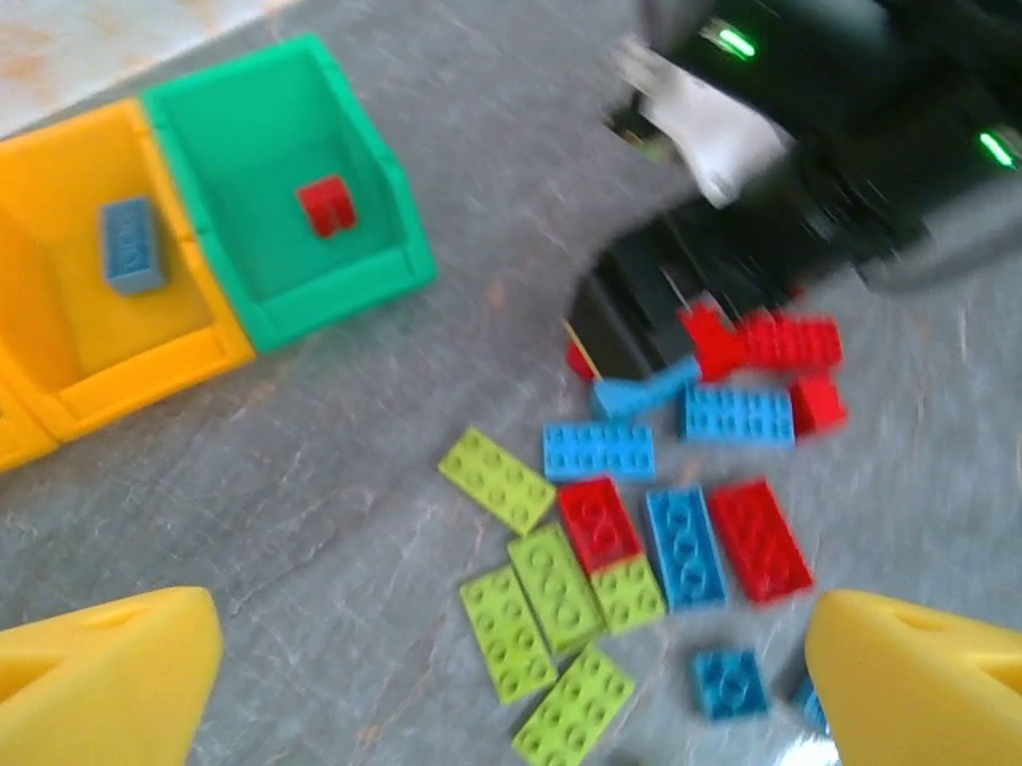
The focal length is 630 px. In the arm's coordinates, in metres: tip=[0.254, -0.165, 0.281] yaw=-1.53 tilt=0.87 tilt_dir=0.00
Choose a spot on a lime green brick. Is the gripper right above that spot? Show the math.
Lime green brick: at (569, 722)
Where the gripper would land: (499, 648)
Gap right in the image: about 0.036 m
Gap up in the image: about -0.035 m
Image right, in the arm's axes = (cos(yaw), sin(yaw)) = (cos(-1.53), sin(-1.53)) = (0.041, -0.999)
Image up, in the arm's axes = (-sin(yaw), cos(yaw)) = (0.999, 0.041)
Move = gap right * image right + gap up * image up = 0.036 * (0.041, -0.999) + (-0.035) * (0.999, 0.041) = (-0.033, -0.037) m
Goal = tip + move = (0.254, -0.165) + (-0.033, -0.037) = (0.221, -0.202) m
Length of the move = sqrt((-0.033)^2 + (-0.037)^2) = 0.050 m
Lined up (within 0.02 m)? 0.050 >= 0.02, so no
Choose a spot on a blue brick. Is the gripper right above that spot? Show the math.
Blue brick: at (687, 554)
Where the gripper would land: (499, 648)
Gap right in the image: about 0.103 m
Gap up in the image: about 0.047 m
Image right, in the arm's axes = (cos(yaw), sin(yaw)) = (cos(-1.53), sin(-1.53)) = (0.041, -0.999)
Image up, in the arm's axes = (-sin(yaw), cos(yaw)) = (0.999, 0.041)
Move = gap right * image right + gap up * image up = 0.103 * (0.041, -0.999) + 0.047 * (0.999, 0.041) = (0.051, -0.101) m
Goal = tip + move = (0.254, -0.165) + (0.051, -0.101) = (0.305, -0.266) m
Length of the move = sqrt(0.051^2 + (-0.101)^2) = 0.113 m
Lined up (within 0.02 m)? 0.113 >= 0.02, so no
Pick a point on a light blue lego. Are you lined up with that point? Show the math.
Light blue lego: at (714, 414)
Where the gripper would land: (499, 648)
Gap right in the image: about 0.129 m
Gap up in the image: about 0.128 m
Image right, in the arm's axes = (cos(yaw), sin(yaw)) = (cos(-1.53), sin(-1.53)) = (0.041, -0.999)
Image up, in the arm's axes = (-sin(yaw), cos(yaw)) = (0.999, 0.041)
Move = gap right * image right + gap up * image up = 0.129 * (0.041, -0.999) + 0.128 * (0.999, 0.041) = (0.133, -0.124) m
Goal = tip + move = (0.254, -0.165) + (0.133, -0.124) = (0.387, -0.289) m
Length of the move = sqrt(0.133^2 + (-0.124)^2) = 0.182 m
Lined up (within 0.02 m)? 0.182 >= 0.02, so no
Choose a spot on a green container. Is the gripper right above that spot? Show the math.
Green container: at (267, 123)
Where the gripper would land: (499, 648)
Gap right in the image: about -0.162 m
Gap up in the image: about 0.342 m
Image right, in the arm's axes = (cos(yaw), sin(yaw)) = (cos(-1.53), sin(-1.53)) = (0.041, -0.999)
Image up, in the arm's axes = (-sin(yaw), cos(yaw)) = (0.999, 0.041)
Move = gap right * image right + gap up * image up = -0.162 * (0.041, -0.999) + 0.342 * (0.999, 0.041) = (0.335, 0.176) m
Goal = tip + move = (0.254, -0.165) + (0.335, 0.176) = (0.589, 0.011) m
Length of the move = sqrt(0.335^2 + 0.176^2) = 0.378 m
Lined up (within 0.02 m)? 0.378 >= 0.02, so no
